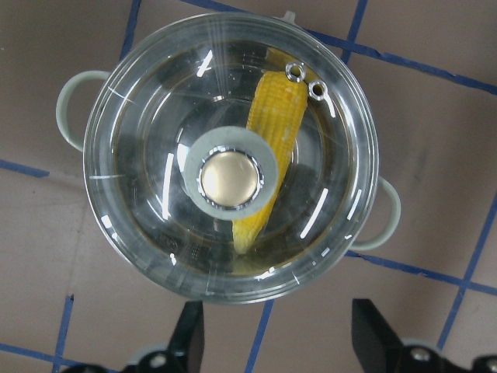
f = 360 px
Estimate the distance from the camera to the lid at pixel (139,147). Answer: 338 millimetres
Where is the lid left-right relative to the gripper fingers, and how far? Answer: left by 116 millimetres
